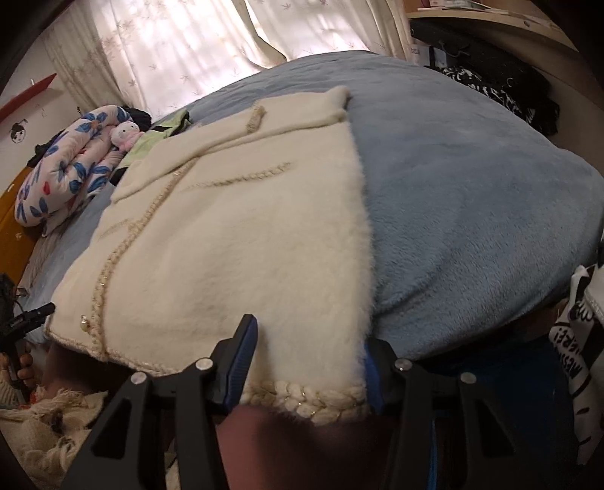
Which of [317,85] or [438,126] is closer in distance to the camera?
[438,126]

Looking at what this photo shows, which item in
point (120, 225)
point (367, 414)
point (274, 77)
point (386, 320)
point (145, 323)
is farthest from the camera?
point (274, 77)

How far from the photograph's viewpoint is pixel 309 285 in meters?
0.12

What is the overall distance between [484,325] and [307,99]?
471 mm

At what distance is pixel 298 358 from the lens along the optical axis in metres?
0.10

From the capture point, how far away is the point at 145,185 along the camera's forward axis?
1.202 ft

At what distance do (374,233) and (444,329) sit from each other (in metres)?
0.06

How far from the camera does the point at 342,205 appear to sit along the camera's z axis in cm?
13.9

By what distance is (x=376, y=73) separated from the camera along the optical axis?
17.85 inches

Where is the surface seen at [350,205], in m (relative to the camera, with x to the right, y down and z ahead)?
(0.029, -0.033, 0.137)

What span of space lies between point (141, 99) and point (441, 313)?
5.984 ft

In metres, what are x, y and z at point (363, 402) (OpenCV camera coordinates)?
(0.026, 0.061, 0.083)

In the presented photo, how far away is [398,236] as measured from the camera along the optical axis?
0.12 m

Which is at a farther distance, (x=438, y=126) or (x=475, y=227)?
(x=438, y=126)

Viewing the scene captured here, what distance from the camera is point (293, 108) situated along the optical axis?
0.35 meters

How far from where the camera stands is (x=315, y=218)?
0.467 feet

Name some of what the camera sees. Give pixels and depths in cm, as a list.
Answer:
- cream coat (234, 241): 15.5 cm

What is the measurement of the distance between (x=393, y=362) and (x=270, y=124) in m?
0.37
